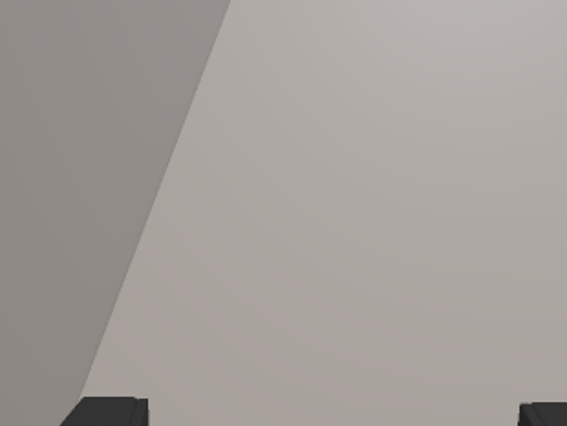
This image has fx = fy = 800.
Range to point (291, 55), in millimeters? 280 mm.
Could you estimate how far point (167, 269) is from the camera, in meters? 0.268 m.
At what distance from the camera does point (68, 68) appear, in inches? 11.3 in.
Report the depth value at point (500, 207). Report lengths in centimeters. 26.4 cm.
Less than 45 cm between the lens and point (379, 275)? Yes.
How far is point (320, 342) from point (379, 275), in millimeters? 29 mm.
